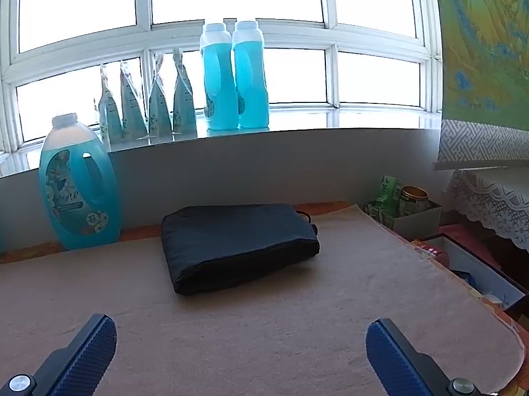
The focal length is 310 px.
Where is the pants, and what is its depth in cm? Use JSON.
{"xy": [237, 245], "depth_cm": 50.0}
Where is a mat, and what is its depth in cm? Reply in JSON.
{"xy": [287, 331], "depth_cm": 38.9}
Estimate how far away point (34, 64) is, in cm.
99.3
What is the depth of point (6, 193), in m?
0.58
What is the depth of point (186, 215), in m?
0.65
